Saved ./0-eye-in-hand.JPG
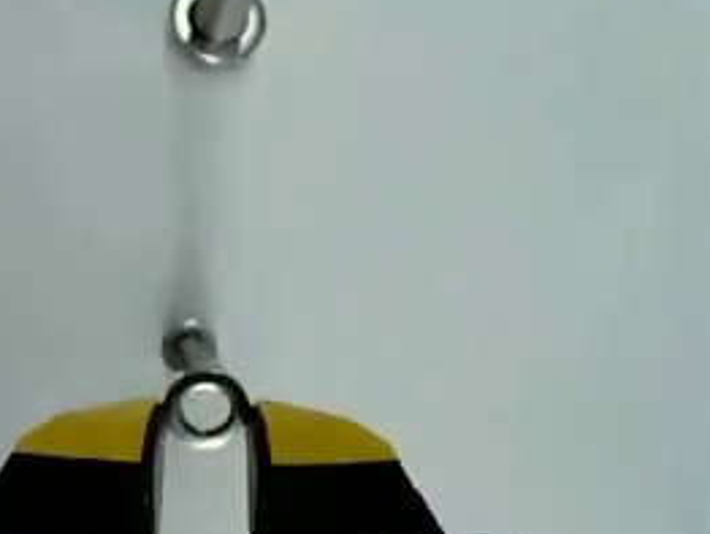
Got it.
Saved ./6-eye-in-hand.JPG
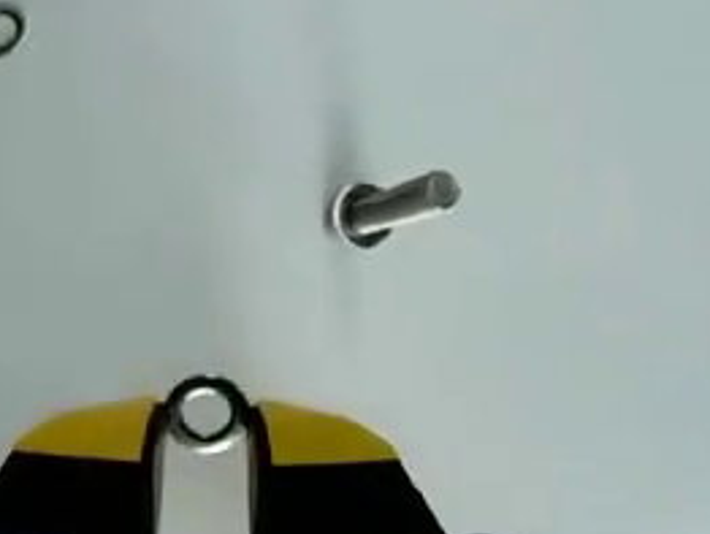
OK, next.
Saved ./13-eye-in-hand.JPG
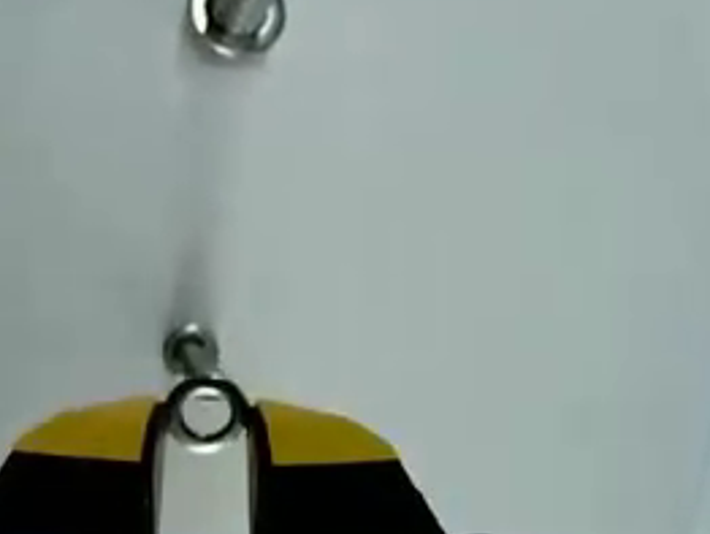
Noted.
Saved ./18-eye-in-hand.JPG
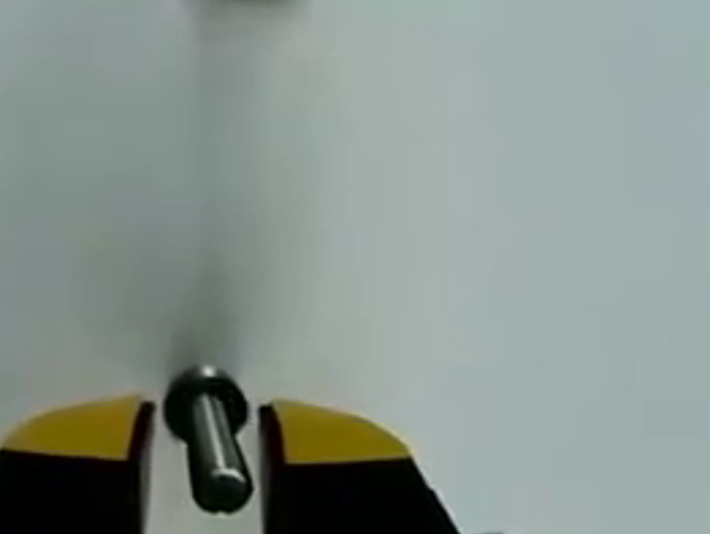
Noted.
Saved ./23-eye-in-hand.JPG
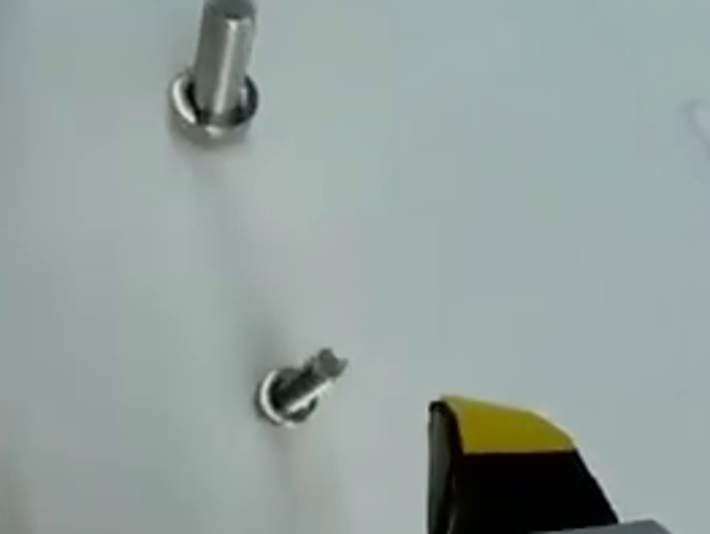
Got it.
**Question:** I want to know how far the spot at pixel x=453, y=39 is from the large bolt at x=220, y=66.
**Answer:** 16.3 centimetres

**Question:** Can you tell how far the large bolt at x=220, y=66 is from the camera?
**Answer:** Somewhere near 19.4 centimetres.

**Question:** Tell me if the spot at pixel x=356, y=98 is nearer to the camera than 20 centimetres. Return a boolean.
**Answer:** false

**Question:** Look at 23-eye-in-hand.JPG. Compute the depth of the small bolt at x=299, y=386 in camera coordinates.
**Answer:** Close to 16.9 centimetres.

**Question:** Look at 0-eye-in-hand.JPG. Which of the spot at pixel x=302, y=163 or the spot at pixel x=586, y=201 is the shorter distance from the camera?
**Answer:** The spot at pixel x=302, y=163 is closer to the camera.

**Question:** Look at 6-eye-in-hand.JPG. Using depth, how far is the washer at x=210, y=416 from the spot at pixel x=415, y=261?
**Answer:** 8.2 centimetres

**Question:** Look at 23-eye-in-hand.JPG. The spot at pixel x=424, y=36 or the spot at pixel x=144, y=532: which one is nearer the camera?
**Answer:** The nearer one is the spot at pixel x=144, y=532.

